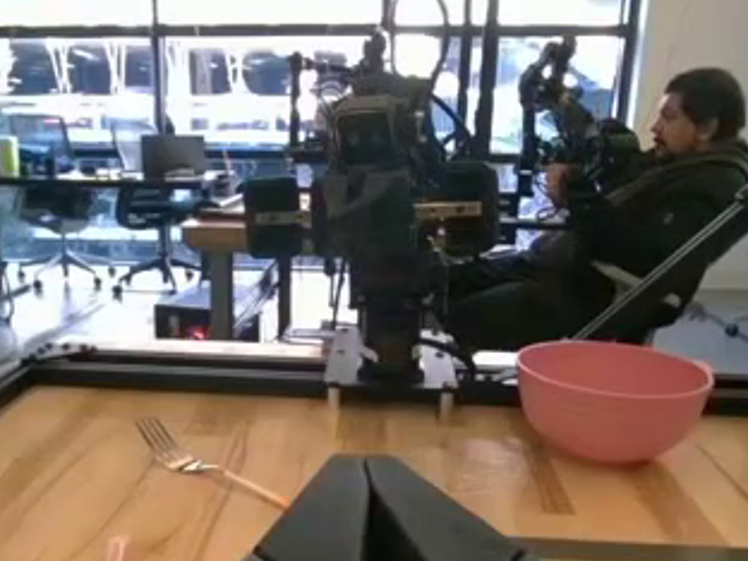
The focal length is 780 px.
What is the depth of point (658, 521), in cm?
53.5
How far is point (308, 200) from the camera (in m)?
0.58
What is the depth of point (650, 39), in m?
3.67
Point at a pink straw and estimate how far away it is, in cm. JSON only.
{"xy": [123, 540], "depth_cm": 50.7}
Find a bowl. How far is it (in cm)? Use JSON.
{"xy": [612, 396], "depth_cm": 58.2}
